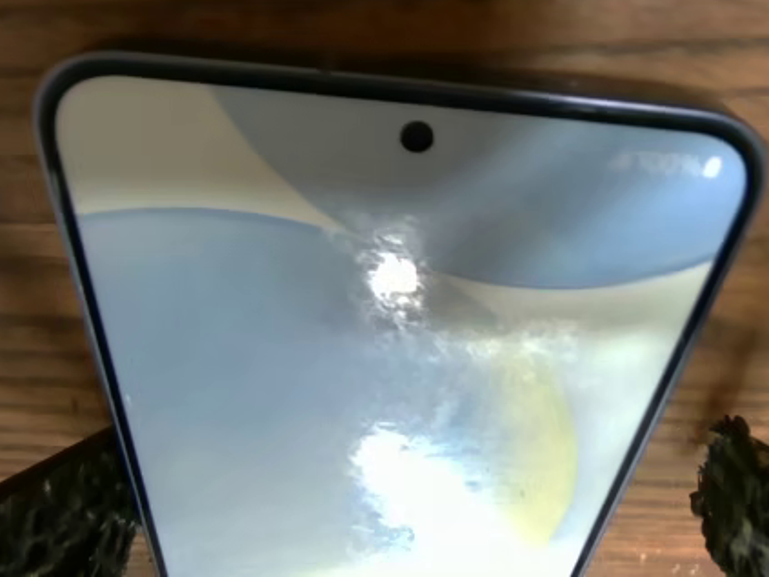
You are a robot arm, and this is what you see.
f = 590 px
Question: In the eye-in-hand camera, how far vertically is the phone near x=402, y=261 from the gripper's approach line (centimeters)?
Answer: 3.9 up

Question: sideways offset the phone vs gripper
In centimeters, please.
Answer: 0.3 left

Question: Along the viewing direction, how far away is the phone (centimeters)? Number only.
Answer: 7.3

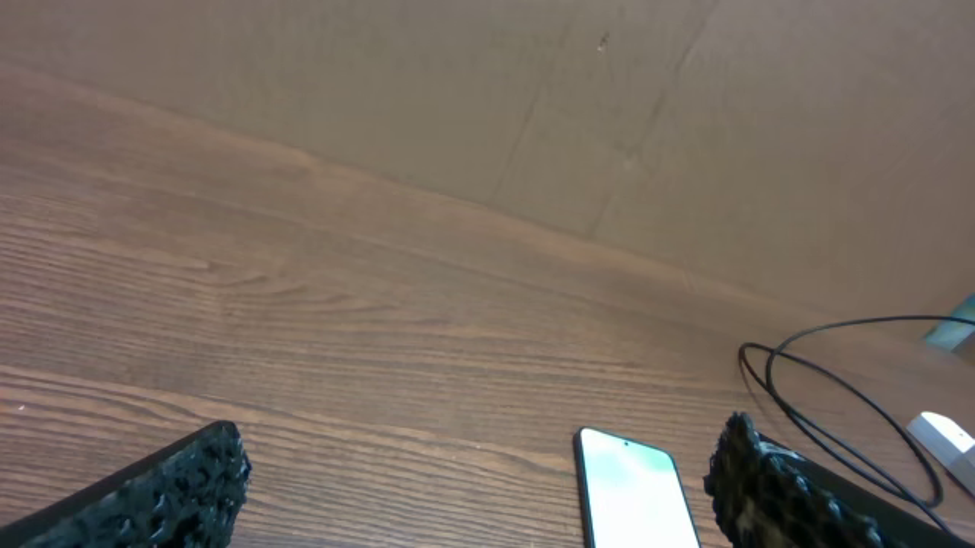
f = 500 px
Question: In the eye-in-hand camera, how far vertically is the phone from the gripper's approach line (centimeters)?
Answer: 19.3 down

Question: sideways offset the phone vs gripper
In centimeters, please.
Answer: 9.2 right

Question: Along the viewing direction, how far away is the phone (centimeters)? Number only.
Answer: 31.7

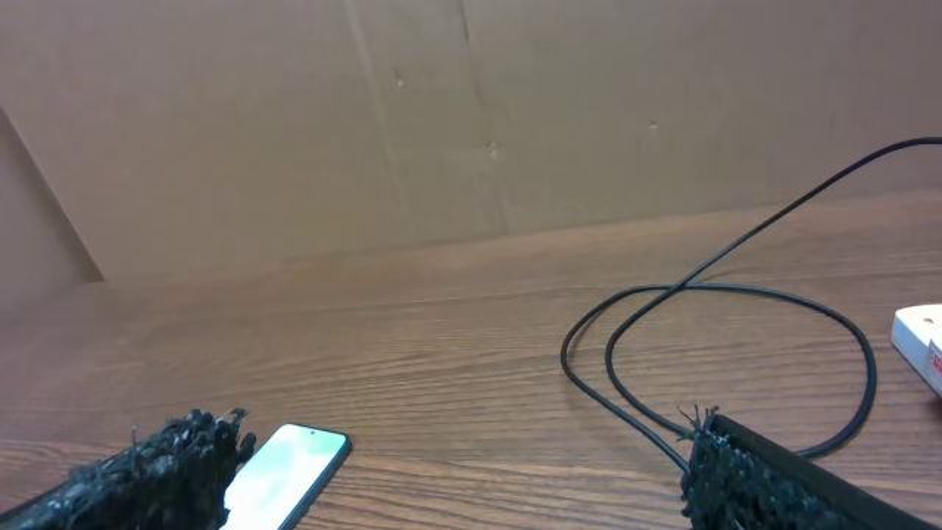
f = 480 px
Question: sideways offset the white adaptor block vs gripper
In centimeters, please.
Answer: 28.5 right

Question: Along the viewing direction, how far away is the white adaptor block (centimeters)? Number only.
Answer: 30.0

